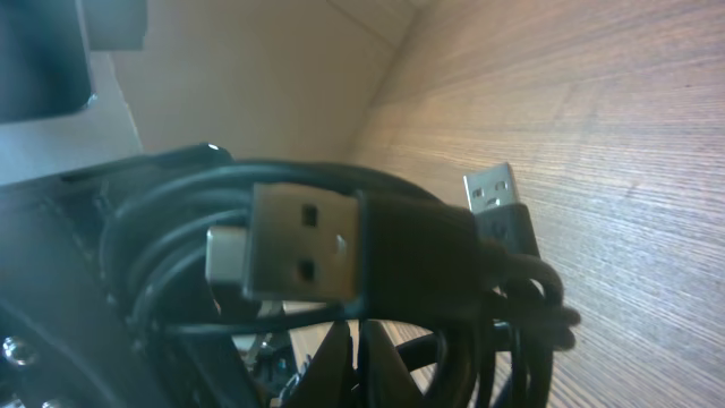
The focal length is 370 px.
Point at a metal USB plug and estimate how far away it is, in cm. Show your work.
Position in the image: (300, 268)
Edge pixels: (299, 301), (303, 186)
Apparent size = √((303 − 299)² + (301 − 186)²) = 115 px
Actual size ≈ 2.1 cm
Depth = focal length × actual size ÷ apparent size = 370 × 2.1 ÷ 115 = 6.8 cm
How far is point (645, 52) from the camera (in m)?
0.290
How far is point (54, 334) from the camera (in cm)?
6.2
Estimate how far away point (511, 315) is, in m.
0.086
